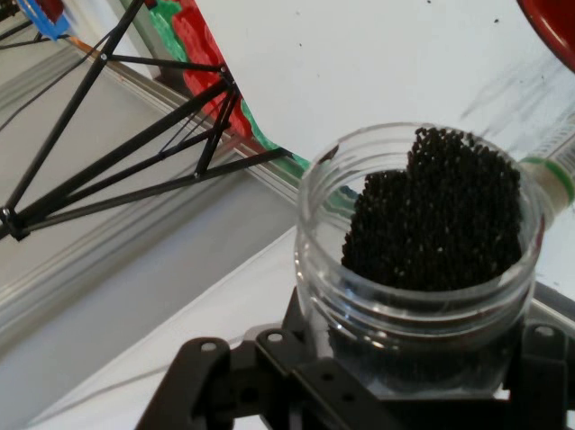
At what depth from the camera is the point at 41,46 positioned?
2.39 m

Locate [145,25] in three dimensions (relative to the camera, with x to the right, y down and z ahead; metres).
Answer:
(-0.342, -0.458, 1.324)

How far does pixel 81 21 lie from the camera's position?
1.85 meters

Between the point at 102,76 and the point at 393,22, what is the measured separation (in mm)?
1755

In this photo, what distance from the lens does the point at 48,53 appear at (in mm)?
2289

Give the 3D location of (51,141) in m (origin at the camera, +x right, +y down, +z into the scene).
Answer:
(-0.398, -0.124, 0.929)

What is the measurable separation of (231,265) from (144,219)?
0.818 feet

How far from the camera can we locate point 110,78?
1913mm

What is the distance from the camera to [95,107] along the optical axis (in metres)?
1.79

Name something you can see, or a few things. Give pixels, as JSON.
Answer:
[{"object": "jar", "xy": [423, 252]}]

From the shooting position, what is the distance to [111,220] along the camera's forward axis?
3.650ft

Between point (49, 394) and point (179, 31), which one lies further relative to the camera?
point (179, 31)

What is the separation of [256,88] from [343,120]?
203 mm

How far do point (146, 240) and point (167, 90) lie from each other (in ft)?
2.12

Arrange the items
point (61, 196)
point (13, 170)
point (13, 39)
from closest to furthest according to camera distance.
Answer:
point (61, 196) → point (13, 170) → point (13, 39)

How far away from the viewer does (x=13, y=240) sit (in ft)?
3.93

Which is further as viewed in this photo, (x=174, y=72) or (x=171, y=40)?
(x=174, y=72)

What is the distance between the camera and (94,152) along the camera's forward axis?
155.9cm
